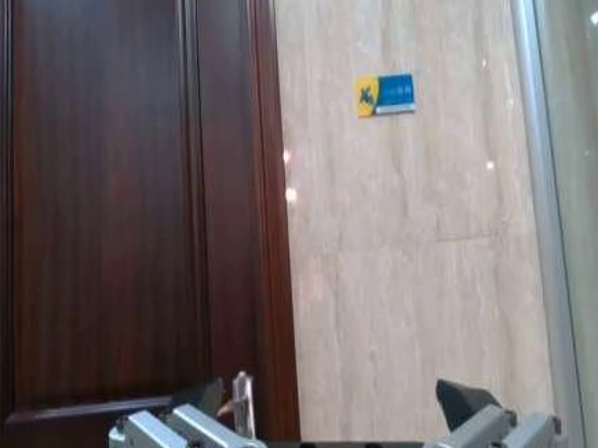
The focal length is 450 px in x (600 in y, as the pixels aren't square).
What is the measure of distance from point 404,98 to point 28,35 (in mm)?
851

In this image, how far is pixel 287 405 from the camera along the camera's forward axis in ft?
2.662

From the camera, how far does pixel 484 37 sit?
0.928 meters

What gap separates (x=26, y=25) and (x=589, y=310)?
127.5 cm

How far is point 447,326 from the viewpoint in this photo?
2.791 ft

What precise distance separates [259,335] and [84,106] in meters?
0.563

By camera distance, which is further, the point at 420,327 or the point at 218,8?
the point at 218,8

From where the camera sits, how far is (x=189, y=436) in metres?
0.138

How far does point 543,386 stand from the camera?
2.738ft

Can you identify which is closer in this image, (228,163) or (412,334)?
(412,334)

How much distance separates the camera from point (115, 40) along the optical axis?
40.35 inches

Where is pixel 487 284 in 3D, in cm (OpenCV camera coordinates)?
(36.9, 9.0, 86.1)

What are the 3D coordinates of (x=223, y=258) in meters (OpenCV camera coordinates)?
(-0.164, 0.058, 0.966)

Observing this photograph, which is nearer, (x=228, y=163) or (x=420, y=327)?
(x=420, y=327)

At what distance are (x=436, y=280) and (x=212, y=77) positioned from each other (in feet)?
1.936

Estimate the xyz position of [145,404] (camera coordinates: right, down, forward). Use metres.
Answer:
(-0.320, 0.282, 0.910)

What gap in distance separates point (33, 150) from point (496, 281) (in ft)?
3.315

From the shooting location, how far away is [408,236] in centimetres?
87.4

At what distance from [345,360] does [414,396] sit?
141 millimetres

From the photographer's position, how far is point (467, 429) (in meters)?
0.140

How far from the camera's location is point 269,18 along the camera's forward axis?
0.912m
